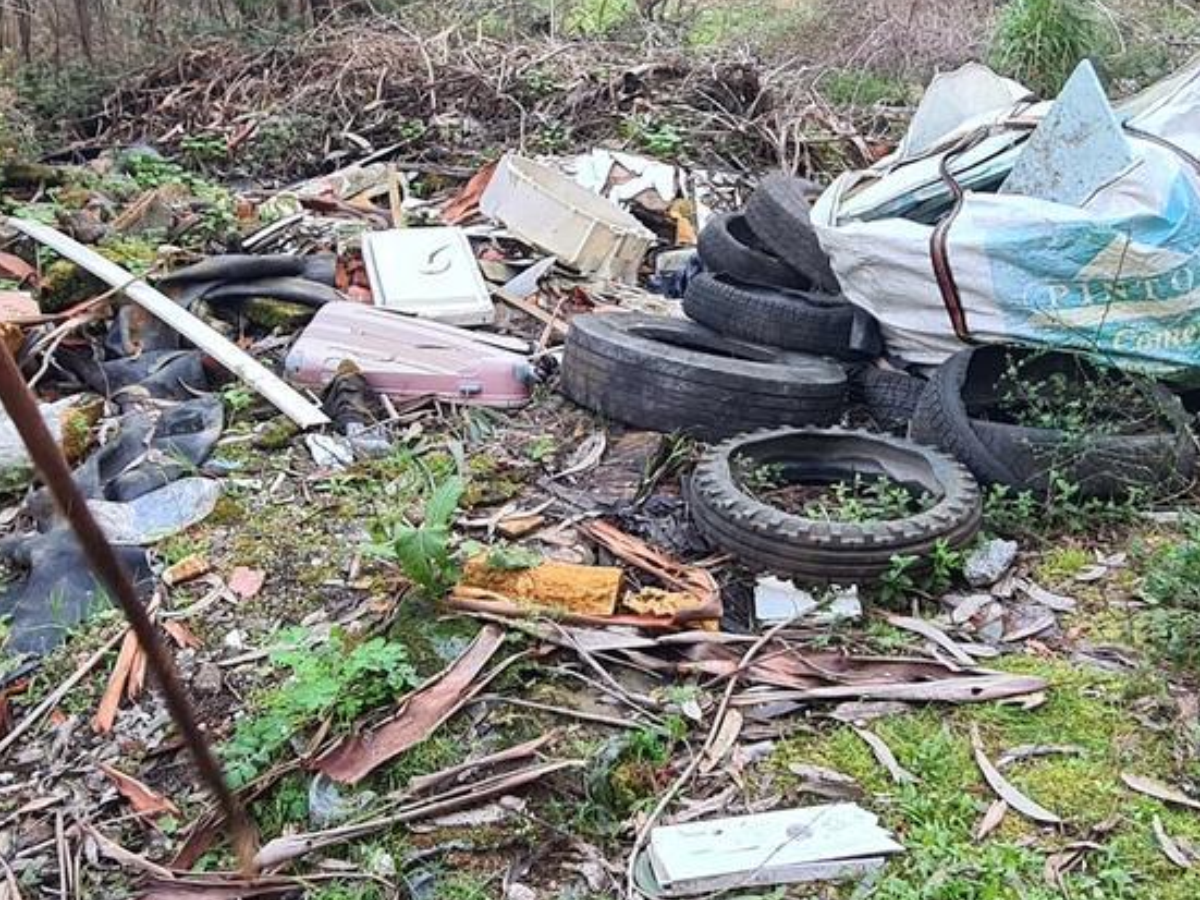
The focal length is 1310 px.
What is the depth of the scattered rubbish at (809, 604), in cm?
346.7
